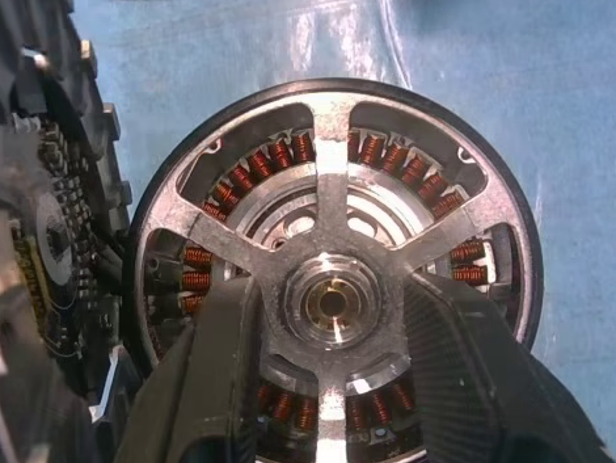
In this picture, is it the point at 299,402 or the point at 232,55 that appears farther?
the point at 232,55

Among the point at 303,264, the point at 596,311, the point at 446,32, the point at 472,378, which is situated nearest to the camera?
the point at 472,378

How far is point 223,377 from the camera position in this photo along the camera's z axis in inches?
2.57

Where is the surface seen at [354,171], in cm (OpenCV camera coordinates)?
(1.0, -1.2, 10.8)

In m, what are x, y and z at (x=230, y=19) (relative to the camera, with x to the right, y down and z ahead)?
(-0.026, -0.069, 0.171)

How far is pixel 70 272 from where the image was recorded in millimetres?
87

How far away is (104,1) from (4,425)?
159 mm

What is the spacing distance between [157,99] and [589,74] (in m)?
0.134

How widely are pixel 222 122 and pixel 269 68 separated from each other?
0.069 m

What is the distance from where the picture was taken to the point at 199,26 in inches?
6.74

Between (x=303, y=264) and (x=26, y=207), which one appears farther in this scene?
(x=303, y=264)

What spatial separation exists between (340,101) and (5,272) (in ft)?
0.222

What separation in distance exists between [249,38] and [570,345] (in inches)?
5.32

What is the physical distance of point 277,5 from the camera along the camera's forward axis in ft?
0.560

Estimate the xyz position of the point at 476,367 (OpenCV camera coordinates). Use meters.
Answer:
(0.022, 0.018, 0.067)

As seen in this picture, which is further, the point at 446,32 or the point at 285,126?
the point at 446,32

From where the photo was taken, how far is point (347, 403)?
104mm

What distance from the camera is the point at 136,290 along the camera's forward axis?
0.104 meters

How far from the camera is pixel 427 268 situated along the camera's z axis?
10.9cm

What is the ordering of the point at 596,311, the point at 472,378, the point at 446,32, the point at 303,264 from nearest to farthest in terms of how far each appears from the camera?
the point at 472,378 → the point at 303,264 → the point at 596,311 → the point at 446,32

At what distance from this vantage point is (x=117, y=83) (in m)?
0.171

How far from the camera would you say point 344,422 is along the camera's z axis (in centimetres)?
10.4

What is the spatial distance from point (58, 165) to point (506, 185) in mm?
84
